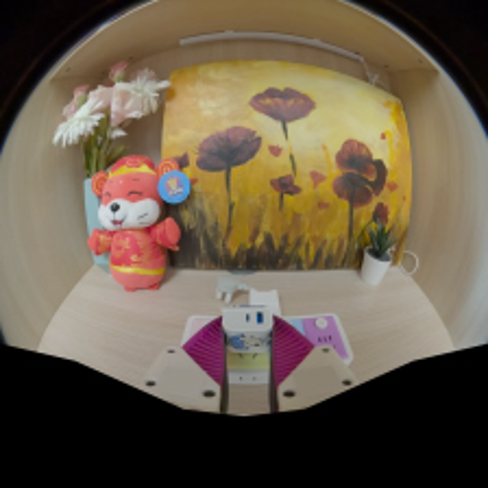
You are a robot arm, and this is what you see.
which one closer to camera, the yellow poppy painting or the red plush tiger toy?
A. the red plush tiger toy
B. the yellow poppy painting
A.
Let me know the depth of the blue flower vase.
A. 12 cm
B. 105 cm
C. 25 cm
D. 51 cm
C.
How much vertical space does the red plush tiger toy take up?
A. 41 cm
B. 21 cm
B.
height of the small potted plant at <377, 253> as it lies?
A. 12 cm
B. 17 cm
A.
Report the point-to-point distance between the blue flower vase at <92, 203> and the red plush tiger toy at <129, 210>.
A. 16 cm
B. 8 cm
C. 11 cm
C.
